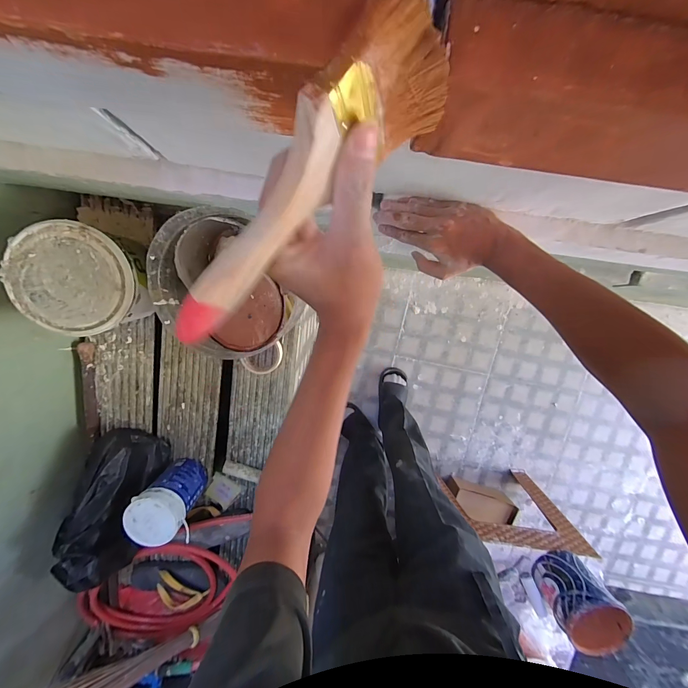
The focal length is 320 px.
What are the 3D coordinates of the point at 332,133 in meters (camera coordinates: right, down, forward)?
(-0.005, -0.098, 0.148)

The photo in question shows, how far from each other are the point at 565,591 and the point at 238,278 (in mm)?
1086

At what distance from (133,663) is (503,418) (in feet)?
4.25

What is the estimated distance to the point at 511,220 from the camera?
43.6 centimetres

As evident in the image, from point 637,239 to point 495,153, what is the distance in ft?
1.22

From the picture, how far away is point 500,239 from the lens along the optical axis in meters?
0.40

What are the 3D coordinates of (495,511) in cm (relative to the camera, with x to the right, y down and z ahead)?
(57.8, 63.8, 120.6)

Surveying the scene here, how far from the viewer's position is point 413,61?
0.500 ft

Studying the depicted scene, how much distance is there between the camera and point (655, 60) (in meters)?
0.16

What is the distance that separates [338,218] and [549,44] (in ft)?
0.43

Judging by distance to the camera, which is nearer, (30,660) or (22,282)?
(22,282)

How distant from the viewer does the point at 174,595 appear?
0.78 meters

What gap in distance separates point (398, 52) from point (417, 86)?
0.02m

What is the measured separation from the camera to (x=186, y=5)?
154 millimetres

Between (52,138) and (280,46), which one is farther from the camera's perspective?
(52,138)

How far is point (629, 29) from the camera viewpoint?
158 millimetres

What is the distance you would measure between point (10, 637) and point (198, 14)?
0.97 m

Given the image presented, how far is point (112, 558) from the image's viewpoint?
2.132 ft

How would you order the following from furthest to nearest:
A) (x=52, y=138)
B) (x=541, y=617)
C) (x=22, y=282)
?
(x=541, y=617) → (x=22, y=282) → (x=52, y=138)

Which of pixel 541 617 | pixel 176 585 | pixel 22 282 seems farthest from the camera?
pixel 541 617

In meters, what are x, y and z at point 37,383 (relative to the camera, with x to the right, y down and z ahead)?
(-0.572, 0.075, 0.586)

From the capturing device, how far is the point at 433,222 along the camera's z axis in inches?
16.00
